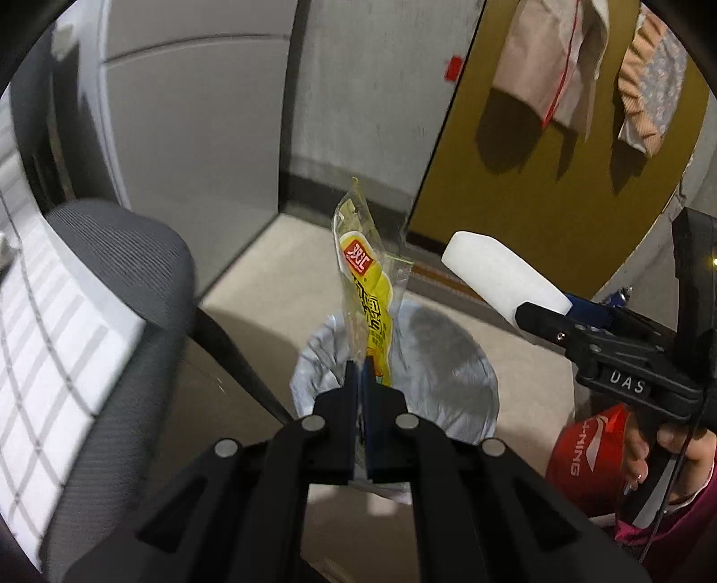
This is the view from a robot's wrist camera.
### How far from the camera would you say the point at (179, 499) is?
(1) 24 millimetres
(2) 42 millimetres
(2) 42 millimetres

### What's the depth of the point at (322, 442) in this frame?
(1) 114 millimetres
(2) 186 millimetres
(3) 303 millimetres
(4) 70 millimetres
(4) 70 millimetres

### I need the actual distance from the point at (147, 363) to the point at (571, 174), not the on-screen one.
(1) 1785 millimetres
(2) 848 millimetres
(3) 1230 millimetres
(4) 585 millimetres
(2) 848 millimetres

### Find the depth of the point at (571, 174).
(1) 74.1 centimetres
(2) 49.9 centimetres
(2) 49.9 centimetres

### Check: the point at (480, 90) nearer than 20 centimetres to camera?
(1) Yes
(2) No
(2) No

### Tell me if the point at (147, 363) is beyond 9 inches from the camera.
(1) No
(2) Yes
(1) No

